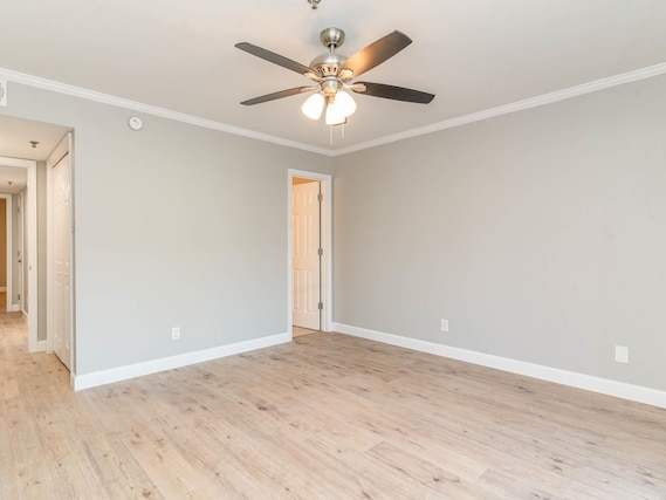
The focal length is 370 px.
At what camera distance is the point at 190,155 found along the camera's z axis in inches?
148

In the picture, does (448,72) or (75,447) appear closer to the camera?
(75,447)

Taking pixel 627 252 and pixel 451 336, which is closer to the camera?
pixel 627 252

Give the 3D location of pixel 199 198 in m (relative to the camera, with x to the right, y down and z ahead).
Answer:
(-1.42, -0.54, 3.85)

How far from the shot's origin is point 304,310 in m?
5.52

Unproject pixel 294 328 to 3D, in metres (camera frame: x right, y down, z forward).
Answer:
(-0.59, 1.18, 5.51)

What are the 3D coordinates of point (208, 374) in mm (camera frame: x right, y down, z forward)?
(-1203, 1199, 3516)

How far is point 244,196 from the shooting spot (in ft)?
13.9

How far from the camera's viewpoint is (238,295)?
421 cm

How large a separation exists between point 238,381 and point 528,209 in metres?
3.13

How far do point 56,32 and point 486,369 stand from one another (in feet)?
14.3

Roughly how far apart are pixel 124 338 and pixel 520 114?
425 centimetres

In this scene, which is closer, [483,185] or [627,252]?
[627,252]

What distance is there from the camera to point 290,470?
203cm

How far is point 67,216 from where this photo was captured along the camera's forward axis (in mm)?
3442

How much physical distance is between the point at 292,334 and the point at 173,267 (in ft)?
6.19

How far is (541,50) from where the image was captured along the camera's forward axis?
2575 mm

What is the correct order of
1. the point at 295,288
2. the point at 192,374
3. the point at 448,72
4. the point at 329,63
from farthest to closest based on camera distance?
the point at 295,288
the point at 192,374
the point at 448,72
the point at 329,63

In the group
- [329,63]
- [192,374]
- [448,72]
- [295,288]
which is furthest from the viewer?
[295,288]

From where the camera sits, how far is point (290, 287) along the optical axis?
15.6 feet

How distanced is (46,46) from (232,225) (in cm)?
221

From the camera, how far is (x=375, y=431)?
248 cm

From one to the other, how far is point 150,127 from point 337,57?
2.24 meters
